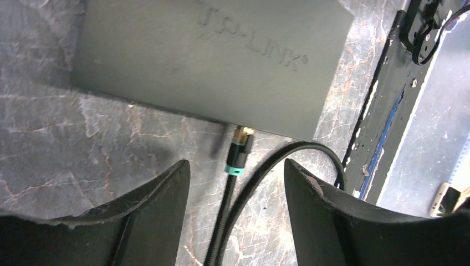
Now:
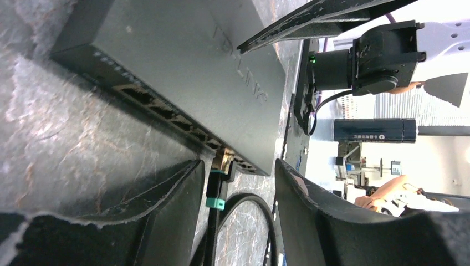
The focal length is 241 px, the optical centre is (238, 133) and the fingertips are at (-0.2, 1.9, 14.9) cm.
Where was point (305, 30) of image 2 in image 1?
out of view
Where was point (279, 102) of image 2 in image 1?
[336, 53]
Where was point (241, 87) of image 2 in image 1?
[259, 61]
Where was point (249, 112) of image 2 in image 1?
[273, 84]
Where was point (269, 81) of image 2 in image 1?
[313, 36]
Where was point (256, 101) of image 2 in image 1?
[287, 69]
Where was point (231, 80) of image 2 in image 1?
[241, 58]
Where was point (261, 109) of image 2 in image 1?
[297, 74]
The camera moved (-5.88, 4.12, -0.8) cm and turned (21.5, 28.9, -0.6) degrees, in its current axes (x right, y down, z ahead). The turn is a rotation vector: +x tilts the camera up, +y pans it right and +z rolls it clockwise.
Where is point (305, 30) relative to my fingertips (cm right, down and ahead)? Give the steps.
Same point in image 1: out of view, so can't triangulate
Estimated depth ≈ 14.5 cm
Right of the camera = (x - centre x) * depth / focal length = (305 - 238) * 14.5 / 241 = 4.0 cm
Down from the camera = (y - centre y) * depth / focal length = (30 - 133) * 14.5 / 241 = -6.2 cm
From the fingertips = (right, down, depth) - fingertips = (4.0, -6.2, 14.5) - (-0.2, 1.9, 14.9) = (4.2, -8.1, -0.4) cm
Between the fingers? no
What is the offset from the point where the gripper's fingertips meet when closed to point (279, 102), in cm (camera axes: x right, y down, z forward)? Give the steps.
Same point in image 1: (336, 53)
Lens distortion: small
Corrected for the turn = (336, 53) rotated by (-21.5, -28.9, 0.6) degrees = (207, 150)
Shift in x = 207 - 279 = -72 px
Pixels from centre = 207 - 238 = -31 px
Depth = (focal length * move right - pixels from centre * move ahead) / shift = (241 * (-5.88) - (-31) * (-0.8)) / (-72) = (-1417.08 - 24.8) / (-72) = -1441.88 / (-72) = 20.0 cm
Right of the camera = (x - centre x) * depth / focal length = (279 - 238) * 20.0 / 241 = 3.4 cm
Down from the camera = (y - centre y) * depth / focal length = (102 - 133) * 20.0 / 241 = -2.6 cm
From the fingertips = (right, down, depth) - fingertips = (3.4, -2.6, 20.0) - (-0.2, 1.9, 14.9) = (3.6, -4.5, 5.1) cm
Between the fingers? no
